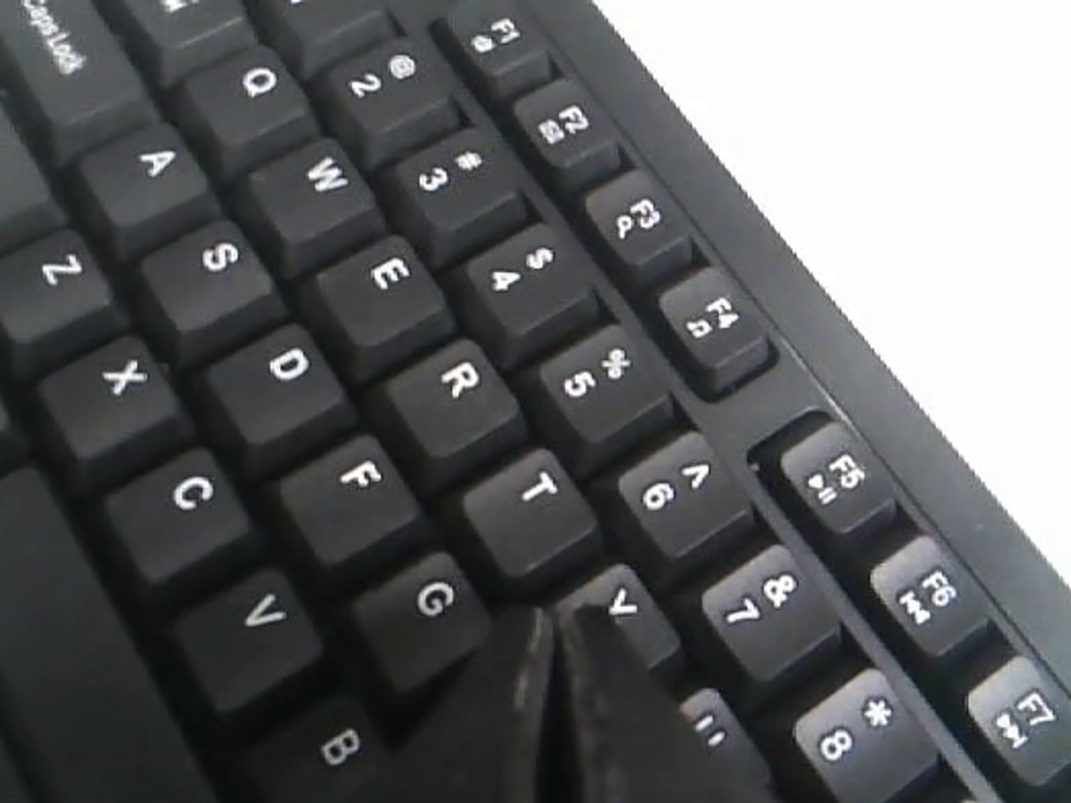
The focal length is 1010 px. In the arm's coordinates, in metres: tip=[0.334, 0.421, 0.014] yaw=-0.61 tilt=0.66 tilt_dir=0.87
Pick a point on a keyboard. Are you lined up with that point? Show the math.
Keyboard: at (300, 392)
Where the gripper would land if lowered vertically: (551, 734)
Gap right in the image ≈ -0.035 m
Gap up in the image ≈ 0.044 m
Image right, in the arm's axes = (cos(yaw), sin(yaw)) = (cos(-0.61), sin(-0.61)) = (0.820, -0.573)
Image up, in the arm's axes = (-sin(yaw), cos(yaw)) = (0.573, 0.820)
Move = gap right × image right + gap up × image up = -0.035 × (0.820, -0.573) + 0.044 × (0.573, 0.820) = (-0.003, 0.056) m
Goal = tip + move = (0.334, 0.421) + (-0.003, 0.056) = (0.331, 0.477) m
Distance to move = √((-0.003)² + 0.056²) = 0.056 m
Lined up (within 0.02 m)? 0.056 ≥ 0.02, so no
